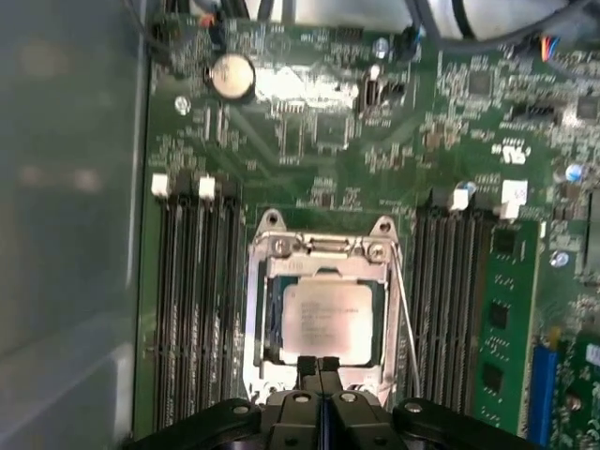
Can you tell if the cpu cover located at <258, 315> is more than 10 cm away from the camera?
Yes.
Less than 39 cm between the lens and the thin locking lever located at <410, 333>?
Yes.
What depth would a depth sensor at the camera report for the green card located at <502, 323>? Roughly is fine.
I'd estimate 17 cm.
